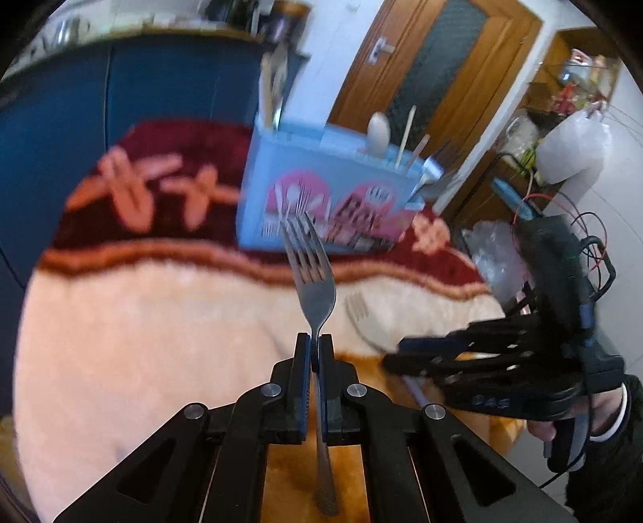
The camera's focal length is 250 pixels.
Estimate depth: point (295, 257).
16.4 cm.
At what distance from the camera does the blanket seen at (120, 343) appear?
12.0 cm.
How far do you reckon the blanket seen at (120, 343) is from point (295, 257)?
13.8 cm.
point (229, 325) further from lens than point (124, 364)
Yes.
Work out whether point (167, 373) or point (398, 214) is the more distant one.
Point (398, 214).
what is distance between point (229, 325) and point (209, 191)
16.4 cm.
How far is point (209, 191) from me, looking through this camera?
25.3 cm.
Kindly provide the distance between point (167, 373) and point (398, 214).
25.0 cm.
